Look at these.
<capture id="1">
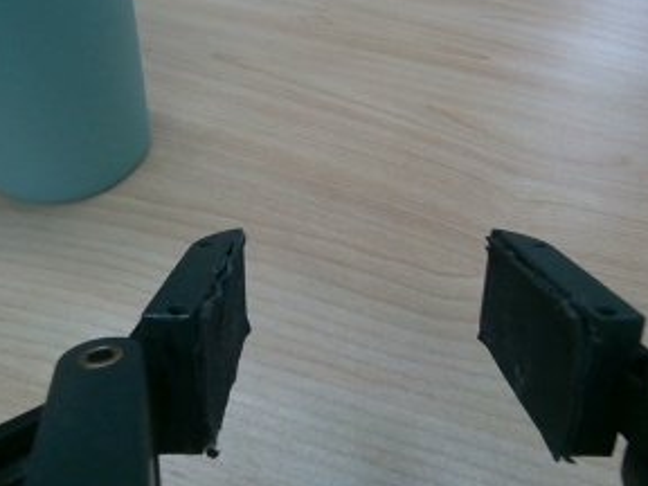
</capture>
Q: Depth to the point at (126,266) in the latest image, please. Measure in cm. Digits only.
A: 17.7
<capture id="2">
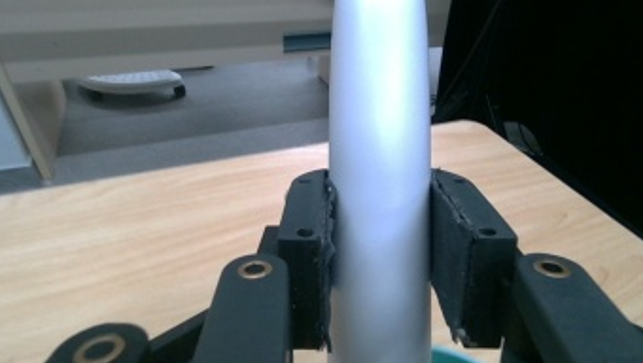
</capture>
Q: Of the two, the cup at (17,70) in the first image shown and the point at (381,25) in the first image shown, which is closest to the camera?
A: cup at (17,70) in the first image shown
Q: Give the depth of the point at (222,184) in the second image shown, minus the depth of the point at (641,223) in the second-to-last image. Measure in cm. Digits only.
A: 17.1
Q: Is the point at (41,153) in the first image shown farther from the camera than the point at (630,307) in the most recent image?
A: No
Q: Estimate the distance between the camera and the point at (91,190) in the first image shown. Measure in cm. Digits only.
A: 19.2
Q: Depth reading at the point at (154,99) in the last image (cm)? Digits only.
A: 170.5
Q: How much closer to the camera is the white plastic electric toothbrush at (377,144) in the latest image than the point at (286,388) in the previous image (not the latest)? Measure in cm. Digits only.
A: 6.6
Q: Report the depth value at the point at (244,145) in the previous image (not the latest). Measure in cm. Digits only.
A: 21.8
